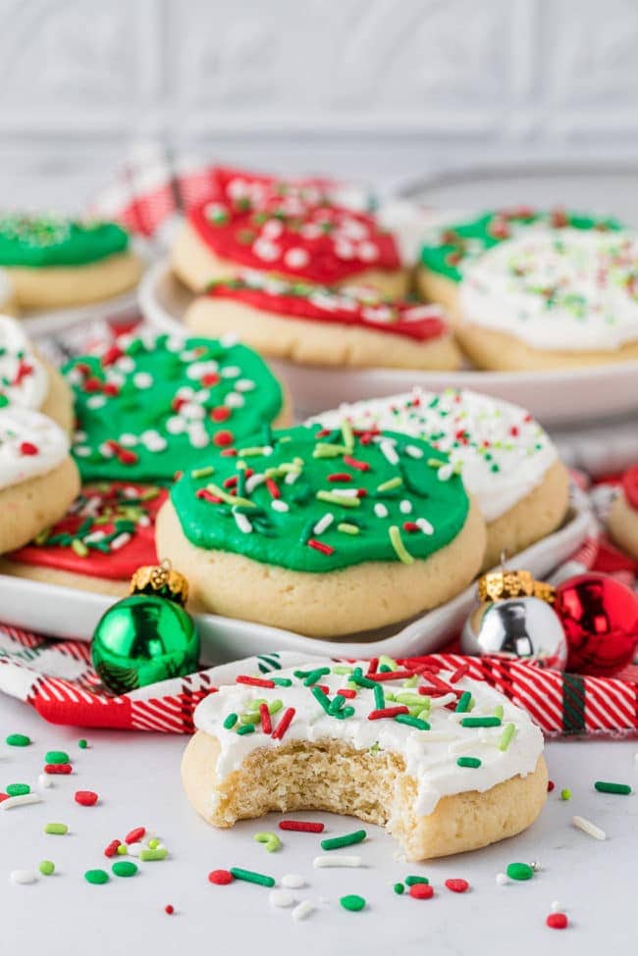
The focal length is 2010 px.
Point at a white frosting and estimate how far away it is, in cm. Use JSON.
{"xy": [383, 732], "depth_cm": 42.4}
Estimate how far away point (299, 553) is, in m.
0.47
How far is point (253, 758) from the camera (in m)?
0.42
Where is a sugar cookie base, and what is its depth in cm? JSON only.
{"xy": [358, 795], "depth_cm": 42.7}
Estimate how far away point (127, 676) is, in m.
0.46
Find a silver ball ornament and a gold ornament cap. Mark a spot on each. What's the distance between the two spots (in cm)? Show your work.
Silver ball ornament: at (516, 631), depth ~ 47.1 cm
Gold ornament cap: at (160, 582), depth ~ 46.6 cm
Gap across the image ~ 8.4 cm
Depth gap = 47.1 - 46.6 = 0.5 cm
Distance = sqrt(gap across the image**2 + depth gap**2) = sqrt(8.4**2 + 0.5**2) = 8.4 cm
